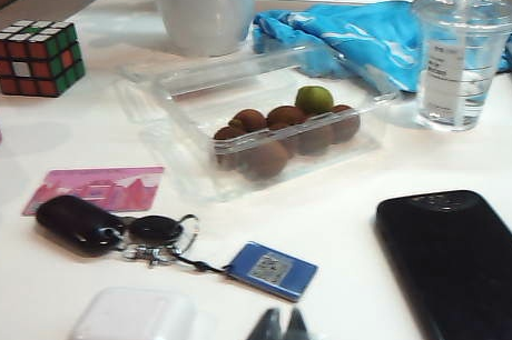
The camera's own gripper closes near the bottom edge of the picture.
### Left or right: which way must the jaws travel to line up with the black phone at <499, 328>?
right

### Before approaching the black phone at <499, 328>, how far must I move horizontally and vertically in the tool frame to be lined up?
right 96 millimetres / down 143 millimetres

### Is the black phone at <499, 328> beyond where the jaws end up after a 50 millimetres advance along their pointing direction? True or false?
true

